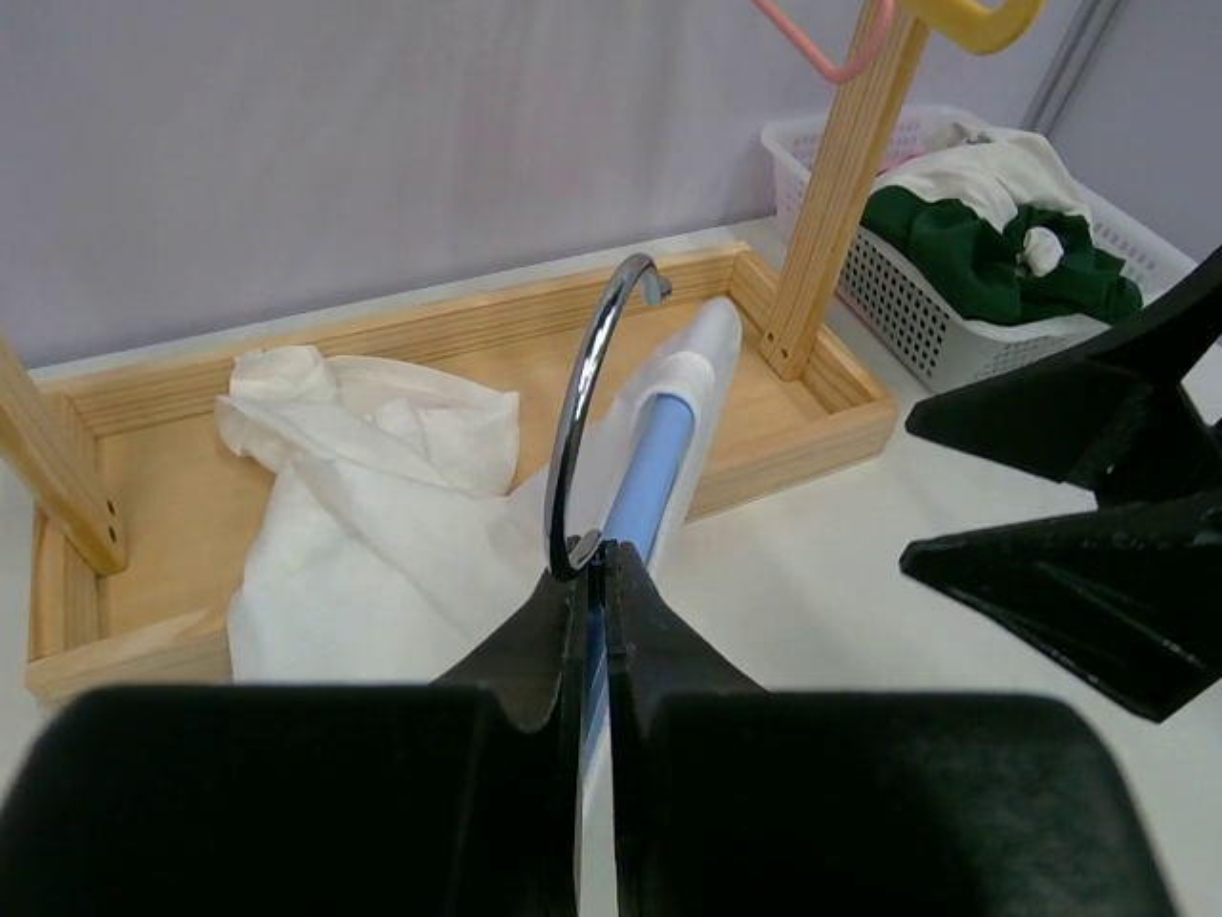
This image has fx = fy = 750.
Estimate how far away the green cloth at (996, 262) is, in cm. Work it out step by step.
Real size ≈ 17.3 cm
Edges: (894, 247), (1132, 282)
Size in pixels = √((1132 - 894)² + (282 - 247)²) = 241 px
Depth = focal length × real size / size in pixels = 750 × 17.3 / 241 = 53.8 cm
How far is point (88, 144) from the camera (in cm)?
49.6
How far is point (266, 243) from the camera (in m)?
0.599
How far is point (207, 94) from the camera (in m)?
0.505
